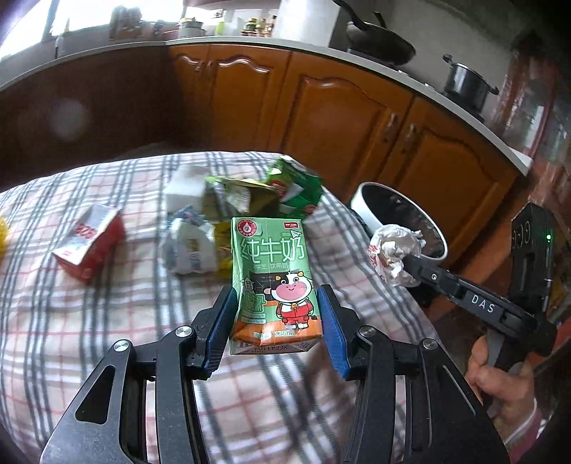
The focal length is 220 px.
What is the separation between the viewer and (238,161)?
0.37 meters

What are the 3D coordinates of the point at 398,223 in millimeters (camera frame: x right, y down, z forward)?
(275, -25, 433)

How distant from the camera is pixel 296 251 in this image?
5.23 inches

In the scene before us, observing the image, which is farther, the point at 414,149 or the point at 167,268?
the point at 414,149

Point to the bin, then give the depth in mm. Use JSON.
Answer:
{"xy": [400, 214], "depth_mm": 425}

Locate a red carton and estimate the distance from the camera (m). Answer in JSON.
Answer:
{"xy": [87, 243], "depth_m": 0.158}

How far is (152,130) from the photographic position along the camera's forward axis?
1.20 meters

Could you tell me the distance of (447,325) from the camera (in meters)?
0.62

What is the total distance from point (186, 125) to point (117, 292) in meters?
1.20

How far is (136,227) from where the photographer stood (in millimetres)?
224

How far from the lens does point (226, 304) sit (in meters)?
0.10

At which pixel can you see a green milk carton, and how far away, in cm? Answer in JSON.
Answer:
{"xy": [273, 271], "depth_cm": 12.4}

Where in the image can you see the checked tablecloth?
(89, 321)

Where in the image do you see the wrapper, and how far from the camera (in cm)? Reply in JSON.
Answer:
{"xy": [393, 250], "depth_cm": 17.4}

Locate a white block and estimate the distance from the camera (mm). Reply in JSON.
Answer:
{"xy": [186, 186], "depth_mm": 250}

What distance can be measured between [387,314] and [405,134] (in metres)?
0.62

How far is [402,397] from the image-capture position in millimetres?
144

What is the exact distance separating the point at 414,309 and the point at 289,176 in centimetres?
22.3

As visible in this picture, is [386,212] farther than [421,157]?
No

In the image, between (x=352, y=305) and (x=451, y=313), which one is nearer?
(x=352, y=305)

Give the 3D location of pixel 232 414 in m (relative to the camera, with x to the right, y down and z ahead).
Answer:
(-0.031, 0.132, 0.119)

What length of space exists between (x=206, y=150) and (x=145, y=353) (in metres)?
1.21

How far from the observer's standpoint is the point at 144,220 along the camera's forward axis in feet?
0.77
